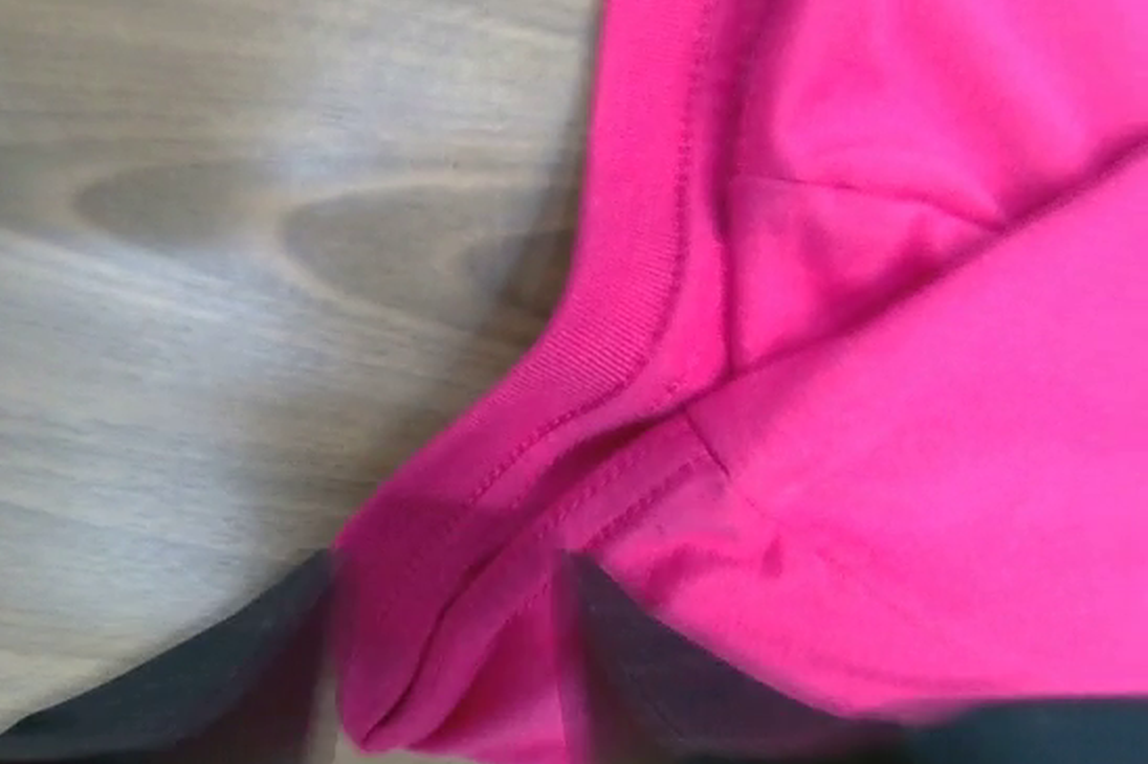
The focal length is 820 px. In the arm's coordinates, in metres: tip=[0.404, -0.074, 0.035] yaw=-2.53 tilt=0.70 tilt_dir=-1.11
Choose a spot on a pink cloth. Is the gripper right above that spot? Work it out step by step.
Pink cloth: at (828, 400)
Going straight down, the gripper lands at: (446, 548)
Offset right in the image ≈ 0.069 m
Offset up in the image ≈ 0.029 m
Image right, in the arm's axes = (cos(yaw), sin(yaw)) = (cos(-2.53), sin(-2.53)) = (-0.819, -0.574)
Image up, in the arm's axes = (-sin(yaw), cos(yaw)) = (0.574, -0.819)
Move = offset right × image right + offset up × image up = 0.069 × (-0.819, -0.574) + 0.029 × (0.574, -0.819) = (-0.040, -0.063) m
Goal = tip + move = (0.404, -0.074) + (-0.040, -0.063) = (0.364, -0.137) m
Distance to move = √((-0.040)² + (-0.063)²) = 0.075 m
Lined up (within 0.02 m)? 0.075 ≥ 0.02, so no
